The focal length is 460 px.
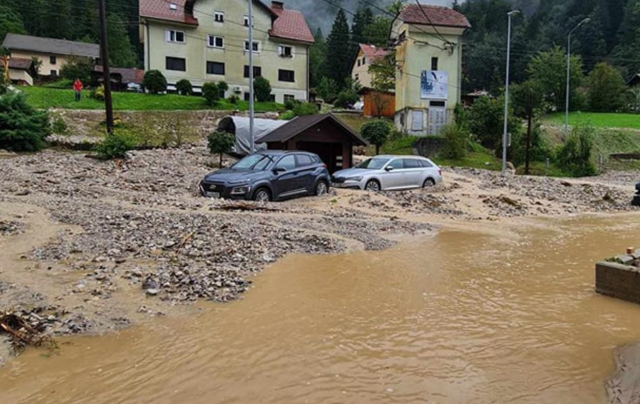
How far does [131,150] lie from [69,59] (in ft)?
157

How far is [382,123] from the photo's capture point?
27903 mm

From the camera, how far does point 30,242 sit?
8.26m

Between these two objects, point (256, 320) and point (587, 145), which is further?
point (587, 145)

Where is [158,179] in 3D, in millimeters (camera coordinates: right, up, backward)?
(-5585, 812, -16527)

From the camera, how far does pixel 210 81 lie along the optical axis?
4271cm

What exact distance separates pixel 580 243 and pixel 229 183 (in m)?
9.44

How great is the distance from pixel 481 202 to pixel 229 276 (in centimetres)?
1256

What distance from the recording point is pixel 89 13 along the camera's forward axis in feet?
256

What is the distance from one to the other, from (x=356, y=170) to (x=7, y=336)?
13666 millimetres

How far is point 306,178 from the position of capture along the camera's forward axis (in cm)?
1501

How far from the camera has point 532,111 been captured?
1242 inches

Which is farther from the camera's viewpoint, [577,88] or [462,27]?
[577,88]

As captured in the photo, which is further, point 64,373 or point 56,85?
point 56,85

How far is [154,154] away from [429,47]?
24.4 metres

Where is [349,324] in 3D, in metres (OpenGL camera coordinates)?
(0.36, -1.47, -5.61)

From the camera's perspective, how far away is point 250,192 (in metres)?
13.3

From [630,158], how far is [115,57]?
68.6 m

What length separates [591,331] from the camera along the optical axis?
528 centimetres

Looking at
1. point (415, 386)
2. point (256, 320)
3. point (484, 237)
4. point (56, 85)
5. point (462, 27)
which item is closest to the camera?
point (415, 386)

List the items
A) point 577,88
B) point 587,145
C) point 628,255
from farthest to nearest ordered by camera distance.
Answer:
1. point 577,88
2. point 587,145
3. point 628,255

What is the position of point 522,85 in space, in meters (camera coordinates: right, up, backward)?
(24.53, 14.13, -54.06)

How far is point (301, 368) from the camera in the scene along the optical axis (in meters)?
4.50
